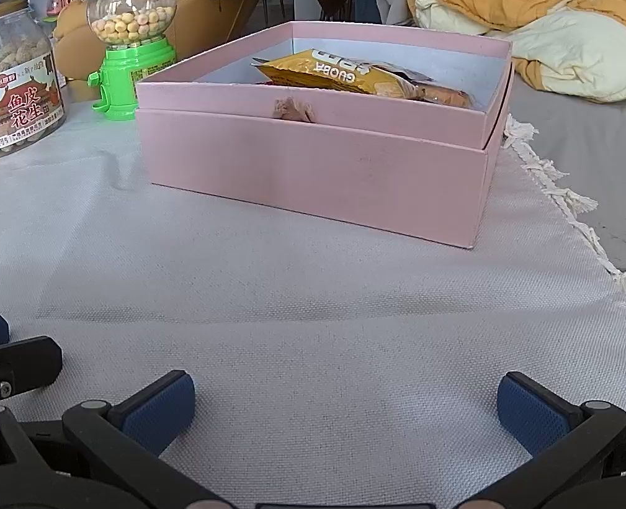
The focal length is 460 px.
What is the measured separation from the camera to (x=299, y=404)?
14.7 cm

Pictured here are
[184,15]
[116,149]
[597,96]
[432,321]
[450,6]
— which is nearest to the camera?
[432,321]

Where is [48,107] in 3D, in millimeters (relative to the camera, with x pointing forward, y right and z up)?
(383, -261, 144)

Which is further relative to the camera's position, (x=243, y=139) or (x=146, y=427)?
(x=243, y=139)

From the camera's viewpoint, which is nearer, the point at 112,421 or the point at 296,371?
the point at 112,421

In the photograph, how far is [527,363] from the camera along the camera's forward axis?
153mm

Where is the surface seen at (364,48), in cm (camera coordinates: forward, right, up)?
(35.7, 4.1, 17.2)

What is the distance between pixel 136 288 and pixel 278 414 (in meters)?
0.10

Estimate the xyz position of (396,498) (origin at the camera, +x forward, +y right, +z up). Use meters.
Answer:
(0.118, 0.023, -0.070)

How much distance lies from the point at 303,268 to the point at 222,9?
1.44m

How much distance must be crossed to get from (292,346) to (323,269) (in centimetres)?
4.6

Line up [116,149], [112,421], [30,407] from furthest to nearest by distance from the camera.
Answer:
[116,149] > [30,407] > [112,421]

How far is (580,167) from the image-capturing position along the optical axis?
17.86 inches

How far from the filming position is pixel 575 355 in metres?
0.15

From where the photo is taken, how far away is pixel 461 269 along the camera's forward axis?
0.650 feet

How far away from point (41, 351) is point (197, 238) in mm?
104

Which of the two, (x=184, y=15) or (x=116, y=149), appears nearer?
(x=116, y=149)

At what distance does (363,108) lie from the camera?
191 mm

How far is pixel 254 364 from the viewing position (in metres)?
0.16

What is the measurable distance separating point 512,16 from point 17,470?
0.94 metres

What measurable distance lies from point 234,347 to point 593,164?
47.7 cm

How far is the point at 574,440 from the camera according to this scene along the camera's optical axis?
0.07 meters

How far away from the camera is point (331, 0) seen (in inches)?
96.45
